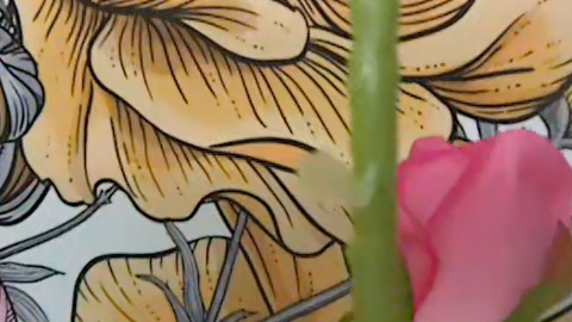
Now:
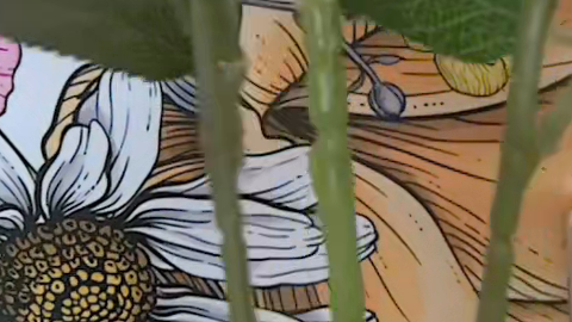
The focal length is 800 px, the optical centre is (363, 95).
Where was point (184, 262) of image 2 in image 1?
out of view
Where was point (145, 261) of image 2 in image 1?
out of view
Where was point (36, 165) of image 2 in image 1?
out of view
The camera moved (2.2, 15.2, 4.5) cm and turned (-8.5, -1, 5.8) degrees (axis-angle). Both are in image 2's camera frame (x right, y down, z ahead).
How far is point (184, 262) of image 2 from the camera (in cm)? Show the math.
Same point in image 1: out of view, so can't triangulate
Depth ≈ 40.0 cm
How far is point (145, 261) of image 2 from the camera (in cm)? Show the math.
Same point in image 1: out of view, so can't triangulate
Depth ≈ 40.5 cm
